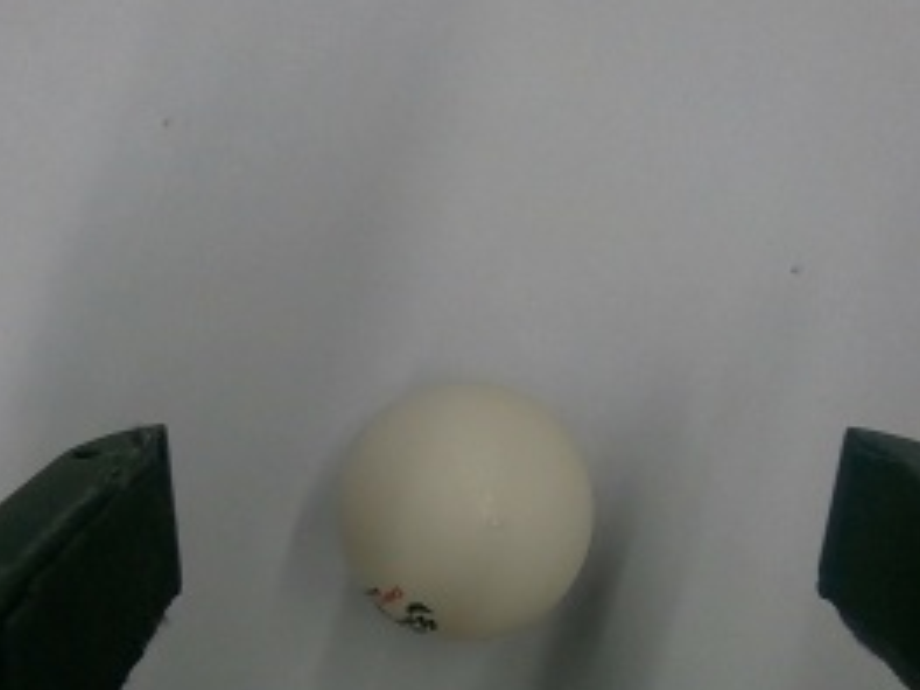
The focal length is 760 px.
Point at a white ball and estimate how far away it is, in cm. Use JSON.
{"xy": [470, 509], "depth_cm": 10.6}
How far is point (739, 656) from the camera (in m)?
0.135
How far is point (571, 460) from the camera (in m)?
0.115
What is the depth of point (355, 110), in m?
0.152
